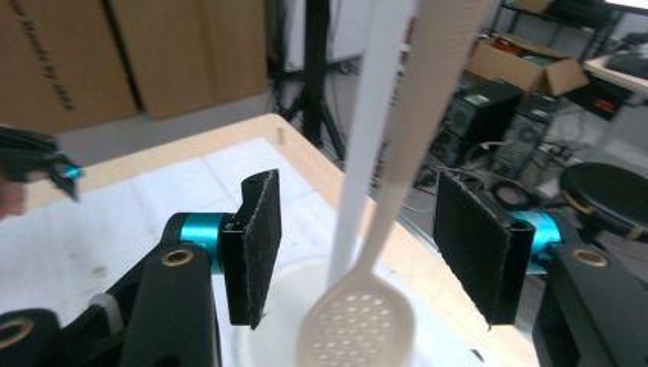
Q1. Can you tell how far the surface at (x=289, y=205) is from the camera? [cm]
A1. Roughly 55.4 centimetres

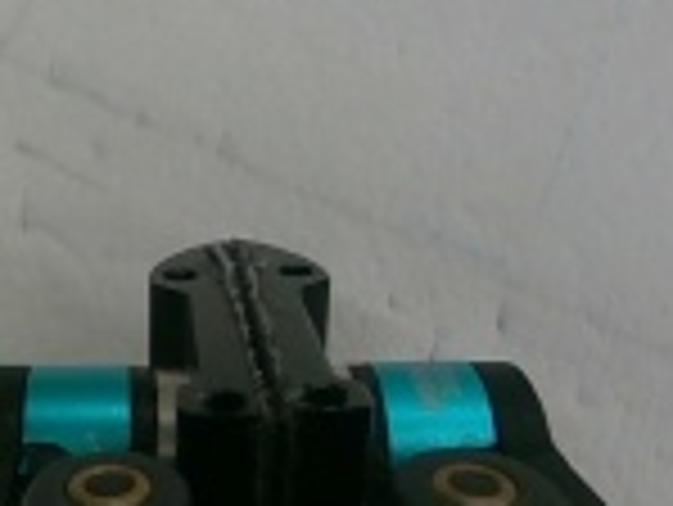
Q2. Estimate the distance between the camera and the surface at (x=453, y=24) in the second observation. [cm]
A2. Roughly 14.3 centimetres

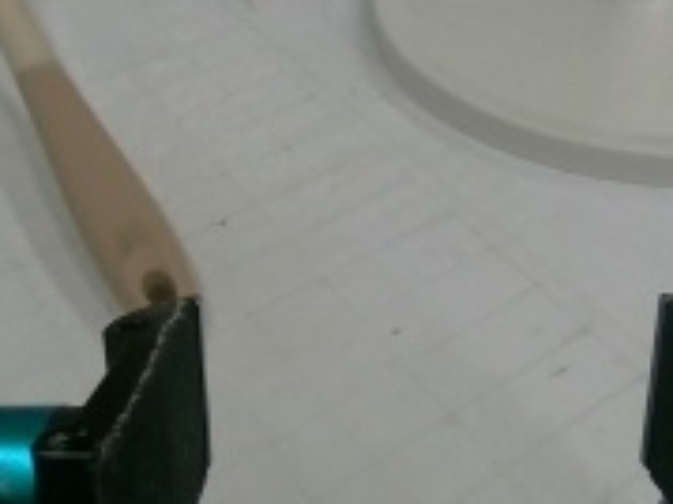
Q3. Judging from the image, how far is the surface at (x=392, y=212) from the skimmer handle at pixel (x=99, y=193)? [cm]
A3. Roughly 8.8 centimetres

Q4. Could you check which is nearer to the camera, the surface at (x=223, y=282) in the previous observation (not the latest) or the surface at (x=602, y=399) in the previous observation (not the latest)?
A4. The surface at (x=223, y=282) in the previous observation (not the latest)

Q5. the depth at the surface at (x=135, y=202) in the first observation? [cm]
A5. Roughly 54.0 centimetres

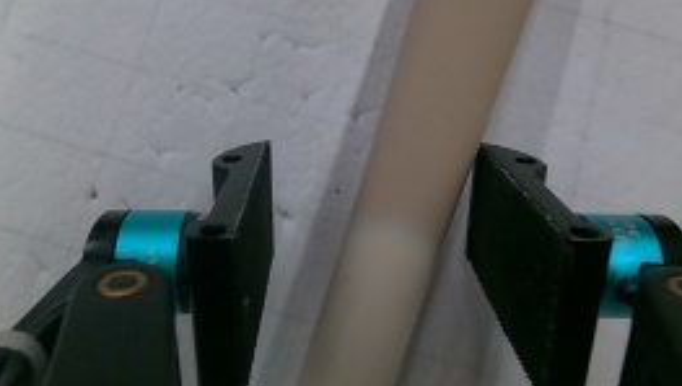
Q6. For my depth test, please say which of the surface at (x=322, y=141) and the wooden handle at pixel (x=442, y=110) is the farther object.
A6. The surface at (x=322, y=141)

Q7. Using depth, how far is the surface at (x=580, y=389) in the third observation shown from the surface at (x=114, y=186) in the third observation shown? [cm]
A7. Roughly 14.5 centimetres

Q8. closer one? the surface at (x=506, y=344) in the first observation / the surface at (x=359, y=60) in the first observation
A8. The surface at (x=506, y=344) in the first observation

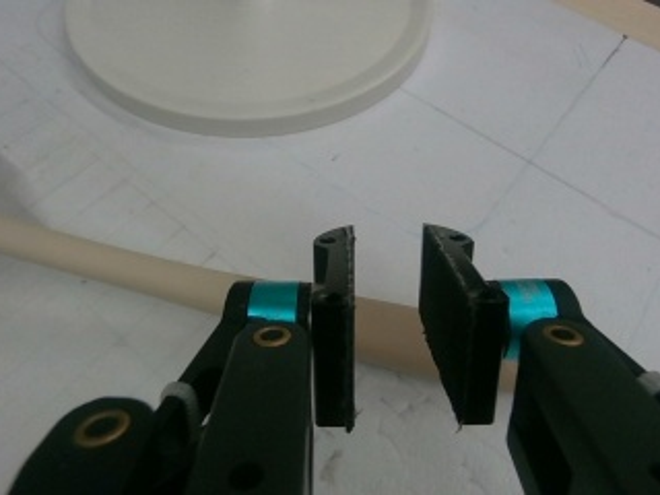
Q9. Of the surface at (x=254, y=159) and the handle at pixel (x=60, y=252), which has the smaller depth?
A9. The handle at pixel (x=60, y=252)

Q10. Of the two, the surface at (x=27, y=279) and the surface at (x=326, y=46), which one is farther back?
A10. The surface at (x=326, y=46)

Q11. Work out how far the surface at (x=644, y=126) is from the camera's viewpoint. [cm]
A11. Roughly 22.9 centimetres

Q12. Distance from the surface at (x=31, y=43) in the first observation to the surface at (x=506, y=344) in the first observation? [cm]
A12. Roughly 197.9 centimetres

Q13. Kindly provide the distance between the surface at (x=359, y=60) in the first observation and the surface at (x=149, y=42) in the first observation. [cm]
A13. Roughly 158.8 centimetres

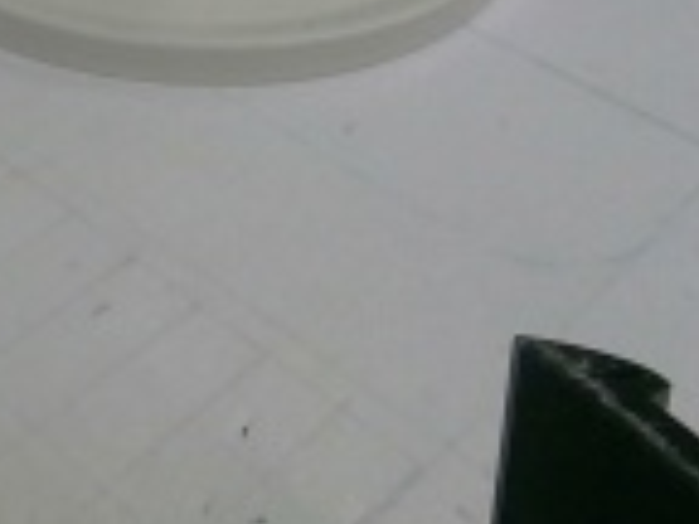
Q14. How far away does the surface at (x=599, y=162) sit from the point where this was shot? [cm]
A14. Roughly 28.4 centimetres

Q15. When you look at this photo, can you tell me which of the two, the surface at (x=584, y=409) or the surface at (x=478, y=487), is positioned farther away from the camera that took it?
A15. The surface at (x=478, y=487)

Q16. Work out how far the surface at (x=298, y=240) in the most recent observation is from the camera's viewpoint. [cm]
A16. Roughly 24.7 centimetres

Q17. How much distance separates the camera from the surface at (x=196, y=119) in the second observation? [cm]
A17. Roughly 13.1 centimetres

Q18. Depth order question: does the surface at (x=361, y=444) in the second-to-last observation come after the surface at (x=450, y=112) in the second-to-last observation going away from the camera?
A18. No

